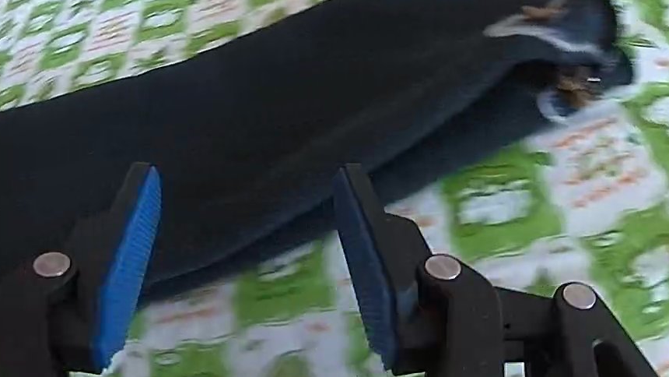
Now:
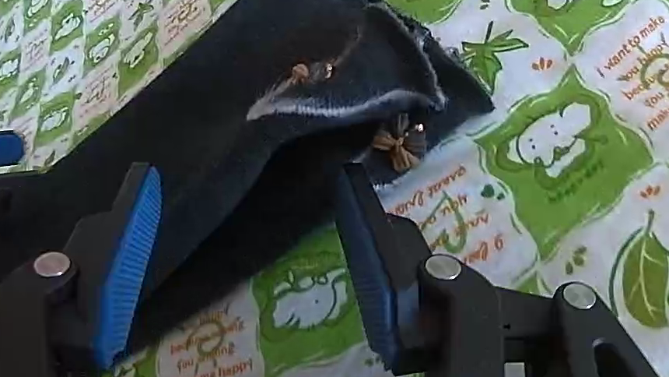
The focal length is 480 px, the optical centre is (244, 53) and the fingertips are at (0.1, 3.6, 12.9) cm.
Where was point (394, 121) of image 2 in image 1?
[574, 71]
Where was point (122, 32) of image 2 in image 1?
out of view
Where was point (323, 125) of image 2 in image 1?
[547, 55]
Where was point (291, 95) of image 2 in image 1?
[531, 24]
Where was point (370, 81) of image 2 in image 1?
[580, 31]
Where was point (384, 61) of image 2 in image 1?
[588, 20]
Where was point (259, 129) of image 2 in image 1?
[495, 48]
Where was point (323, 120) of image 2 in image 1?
[553, 50]
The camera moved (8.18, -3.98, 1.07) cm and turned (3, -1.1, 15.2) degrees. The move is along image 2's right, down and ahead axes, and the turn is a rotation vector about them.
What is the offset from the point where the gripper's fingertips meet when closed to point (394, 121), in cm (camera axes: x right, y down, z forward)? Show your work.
Match in image 1: (574, 71)
Lens distortion: too large to triangulate
Estimated depth ≈ 13.3 cm
Right of the camera ≈ 4.3 cm
Down from the camera ≈ 2.0 cm
Offset = (right, down, depth) - fingertips = (4.3, 2.0, 13.3) - (0.1, 3.6, 12.9) = (4.2, -1.6, 0.4) cm
Between the fingers? maybe
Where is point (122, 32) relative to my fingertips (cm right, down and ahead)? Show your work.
Match in image 1: out of view, so can't triangulate
Estimated depth ≈ 32.6 cm
Right of the camera ≈ -8.5 cm
Down from the camera ≈ -1.4 cm
Offset = (right, down, depth) - fingertips = (-8.5, -1.4, 32.6) - (0.1, 3.6, 12.9) = (-8.6, -5.0, 19.7) cm
Between the fingers? no
